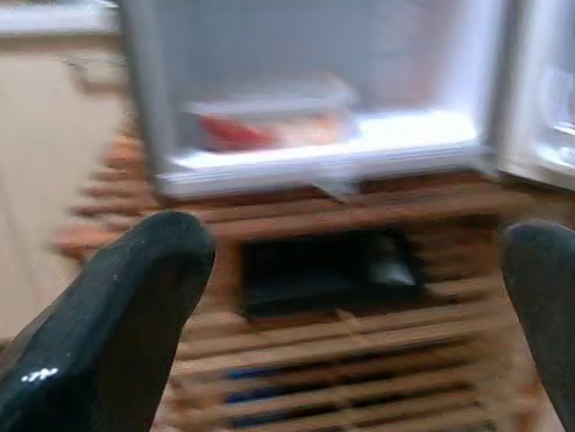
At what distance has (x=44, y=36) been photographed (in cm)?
83.8

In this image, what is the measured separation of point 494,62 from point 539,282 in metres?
0.464

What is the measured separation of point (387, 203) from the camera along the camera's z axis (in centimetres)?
51.7

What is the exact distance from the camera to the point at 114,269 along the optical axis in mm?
72

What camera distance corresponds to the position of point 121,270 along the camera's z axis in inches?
2.82

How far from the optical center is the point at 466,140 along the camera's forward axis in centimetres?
53.5

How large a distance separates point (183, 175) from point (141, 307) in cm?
45.8

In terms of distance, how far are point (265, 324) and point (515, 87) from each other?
1.352 ft

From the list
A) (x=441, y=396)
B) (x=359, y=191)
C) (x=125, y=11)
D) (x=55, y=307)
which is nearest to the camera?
(x=55, y=307)

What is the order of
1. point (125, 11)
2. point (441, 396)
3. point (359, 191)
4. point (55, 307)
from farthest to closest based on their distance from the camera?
point (441, 396) → point (359, 191) → point (125, 11) → point (55, 307)

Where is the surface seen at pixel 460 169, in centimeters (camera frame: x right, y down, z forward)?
(21.0, -5.6, 55.8)

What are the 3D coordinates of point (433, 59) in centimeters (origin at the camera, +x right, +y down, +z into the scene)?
(19.4, -20.7, 60.2)

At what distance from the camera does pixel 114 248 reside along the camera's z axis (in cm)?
7.9

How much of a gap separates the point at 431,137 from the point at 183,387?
0.483 m

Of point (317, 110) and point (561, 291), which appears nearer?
point (561, 291)

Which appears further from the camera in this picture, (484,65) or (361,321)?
(361,321)

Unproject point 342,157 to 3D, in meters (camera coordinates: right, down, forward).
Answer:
(0.063, -0.066, 0.530)

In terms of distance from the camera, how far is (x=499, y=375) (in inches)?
30.59

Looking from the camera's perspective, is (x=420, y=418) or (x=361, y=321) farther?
(x=420, y=418)

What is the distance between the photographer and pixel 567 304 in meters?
0.076

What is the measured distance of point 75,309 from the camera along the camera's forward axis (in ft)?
0.214

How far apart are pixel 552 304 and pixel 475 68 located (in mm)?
492
